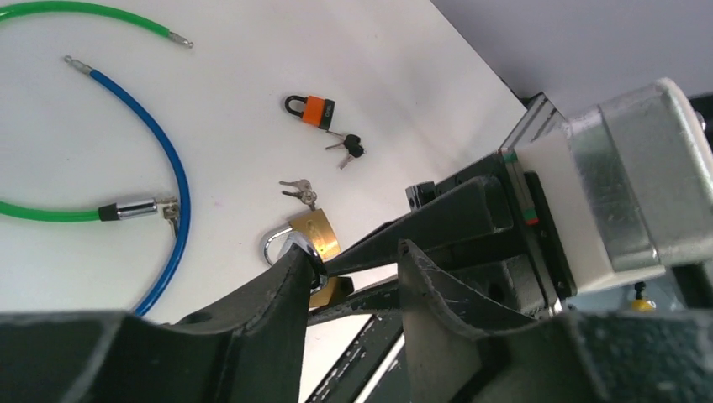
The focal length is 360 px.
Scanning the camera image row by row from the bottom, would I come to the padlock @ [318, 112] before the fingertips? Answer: No.
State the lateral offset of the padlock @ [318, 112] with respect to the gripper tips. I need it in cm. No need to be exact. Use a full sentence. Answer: Compared with the fingertips, the padlock @ [318, 112] sits off to the side by 6 cm to the left.
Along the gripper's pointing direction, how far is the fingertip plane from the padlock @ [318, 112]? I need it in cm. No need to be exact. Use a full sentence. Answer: Along the tool axis, the padlock @ [318, 112] sits beyond the tool tip by 36 cm.
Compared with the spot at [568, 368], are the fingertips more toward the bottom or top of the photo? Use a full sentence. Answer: The fingertips are nearer the top of the photo than the spot at [568, 368].
